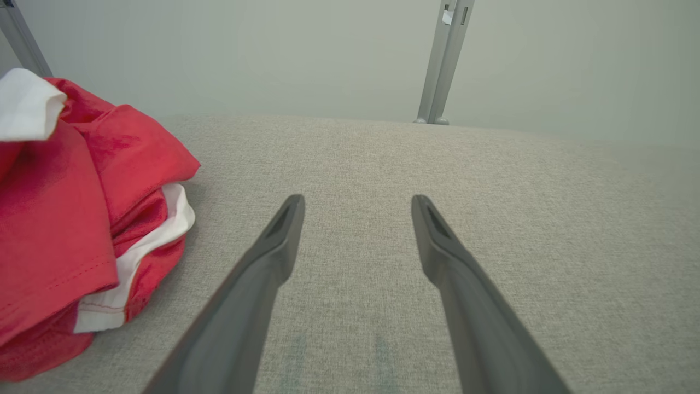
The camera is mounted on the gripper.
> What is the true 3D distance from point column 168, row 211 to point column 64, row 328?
about 3.3 in
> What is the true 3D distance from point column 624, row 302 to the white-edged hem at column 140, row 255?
about 12.9 in
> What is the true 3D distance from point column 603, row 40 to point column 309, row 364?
about 35.0 in
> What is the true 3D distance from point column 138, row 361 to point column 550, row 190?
about 14.4 in
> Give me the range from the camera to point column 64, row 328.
about 5.4 in
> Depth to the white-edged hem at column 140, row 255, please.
about 6.3 in
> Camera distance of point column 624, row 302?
about 7.1 in
